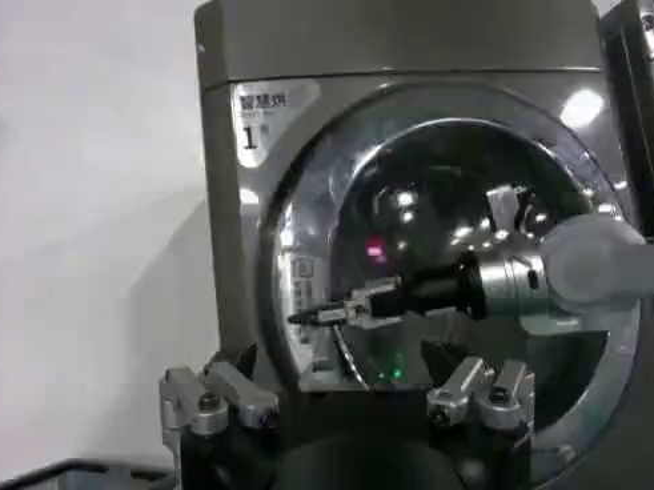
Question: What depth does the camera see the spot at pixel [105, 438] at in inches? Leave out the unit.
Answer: 47

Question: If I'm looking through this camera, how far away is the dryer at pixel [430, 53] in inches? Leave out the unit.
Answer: 26

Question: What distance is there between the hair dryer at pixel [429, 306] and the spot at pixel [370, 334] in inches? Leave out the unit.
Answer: Not in this picture.

